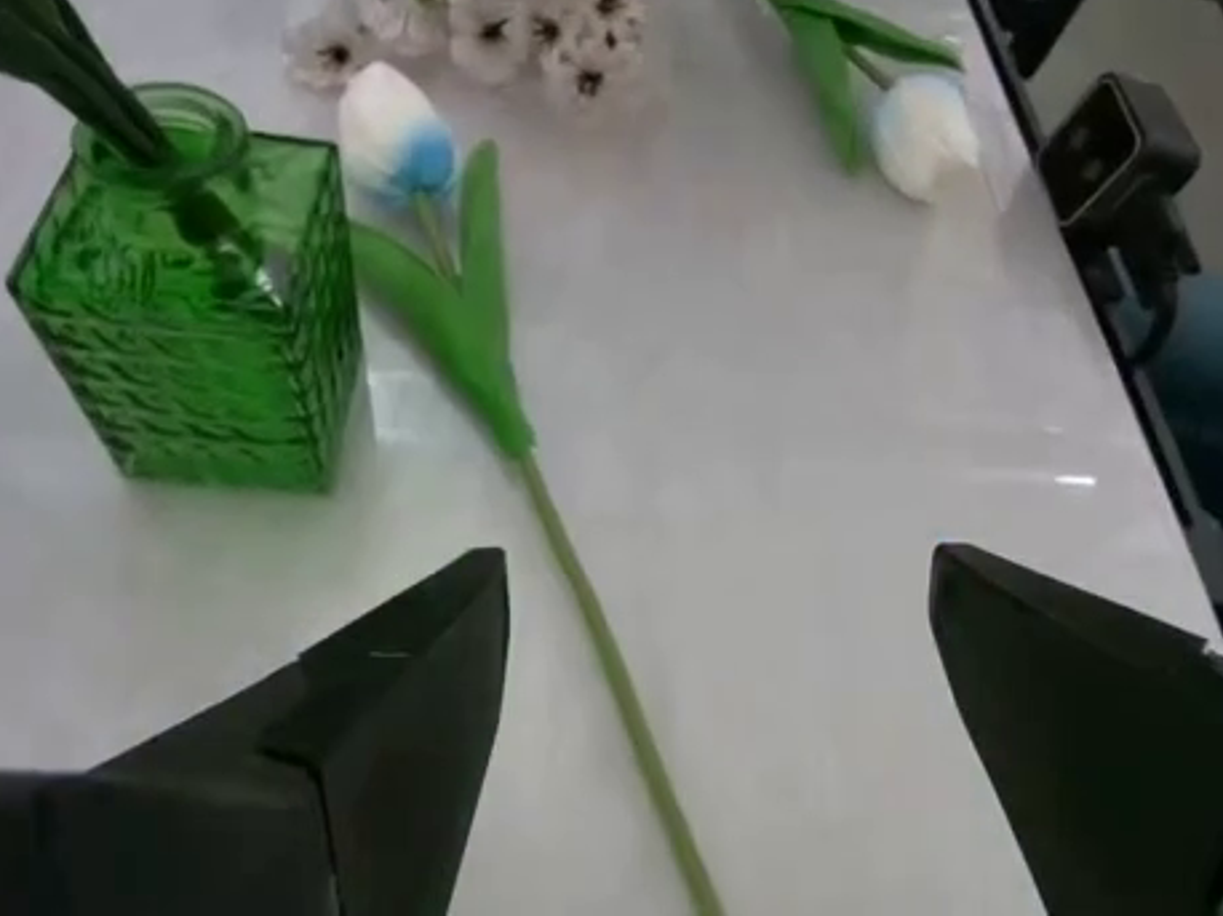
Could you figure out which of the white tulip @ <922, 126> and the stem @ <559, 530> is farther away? the white tulip
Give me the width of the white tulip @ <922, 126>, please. about 3 centimetres
